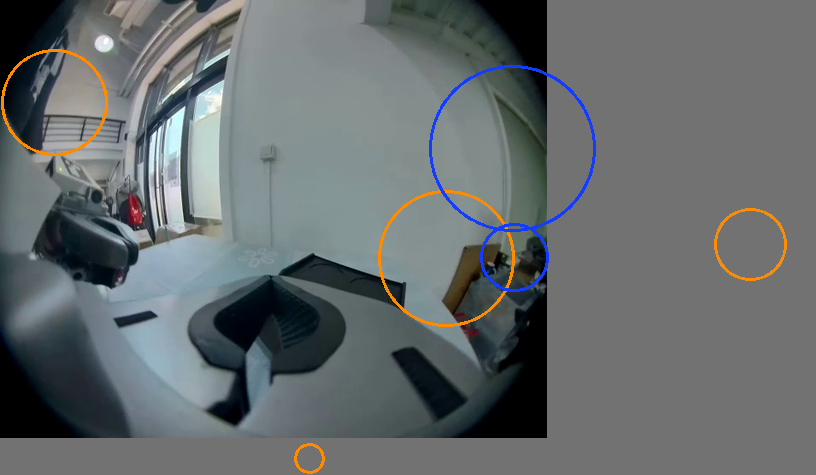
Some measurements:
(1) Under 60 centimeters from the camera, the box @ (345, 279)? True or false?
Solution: true
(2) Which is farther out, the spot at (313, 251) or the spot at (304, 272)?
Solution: The spot at (313, 251) is farther.
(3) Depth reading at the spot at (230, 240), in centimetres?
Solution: About 90.9 centimeters.
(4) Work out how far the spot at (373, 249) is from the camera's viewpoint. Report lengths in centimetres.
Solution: That's 57.8 centimeters.
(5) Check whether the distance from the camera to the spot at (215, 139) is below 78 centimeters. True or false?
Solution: false
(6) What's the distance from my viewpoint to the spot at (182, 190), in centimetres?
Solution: Approximately 148.5 centimeters.
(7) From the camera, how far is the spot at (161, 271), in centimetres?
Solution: It's roughly 36.7 centimeters from the lens.
